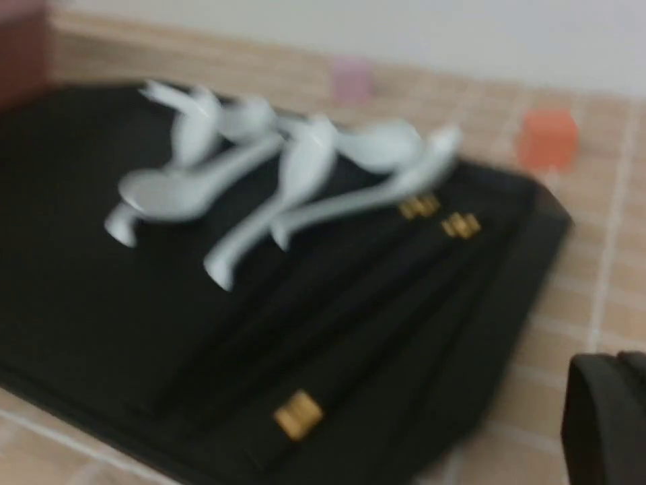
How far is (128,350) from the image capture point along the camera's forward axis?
1.040ft

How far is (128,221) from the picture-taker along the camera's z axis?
15.15 inches

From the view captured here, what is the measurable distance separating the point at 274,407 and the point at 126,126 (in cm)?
30.8

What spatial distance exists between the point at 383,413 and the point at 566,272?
15.9cm

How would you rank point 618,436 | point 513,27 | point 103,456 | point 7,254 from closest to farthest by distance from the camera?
1. point 618,436
2. point 103,456
3. point 7,254
4. point 513,27

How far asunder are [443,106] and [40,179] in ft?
1.10

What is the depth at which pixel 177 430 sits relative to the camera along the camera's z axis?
27.9 cm

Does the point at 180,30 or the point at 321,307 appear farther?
the point at 180,30

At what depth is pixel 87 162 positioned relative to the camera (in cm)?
46.4

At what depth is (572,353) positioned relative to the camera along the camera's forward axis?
314 mm

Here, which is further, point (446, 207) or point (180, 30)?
point (180, 30)

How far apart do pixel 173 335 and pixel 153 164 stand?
0.582ft

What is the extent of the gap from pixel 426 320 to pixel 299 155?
147 millimetres

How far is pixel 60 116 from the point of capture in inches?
20.32

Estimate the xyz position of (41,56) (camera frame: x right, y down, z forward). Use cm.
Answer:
(-24.2, -16.0, 54.2)

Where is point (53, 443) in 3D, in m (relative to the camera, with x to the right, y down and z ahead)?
(-0.120, 0.089, 0.278)

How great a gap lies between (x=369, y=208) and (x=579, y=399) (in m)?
0.31

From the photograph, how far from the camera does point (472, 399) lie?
266mm

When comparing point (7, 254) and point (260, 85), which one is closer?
point (7, 254)

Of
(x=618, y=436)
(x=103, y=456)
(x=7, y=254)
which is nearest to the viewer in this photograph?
(x=618, y=436)

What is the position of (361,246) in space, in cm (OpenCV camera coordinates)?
(2.4, 0.2, 38.0)

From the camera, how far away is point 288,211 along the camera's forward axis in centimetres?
39.0

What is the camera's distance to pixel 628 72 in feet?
1.79
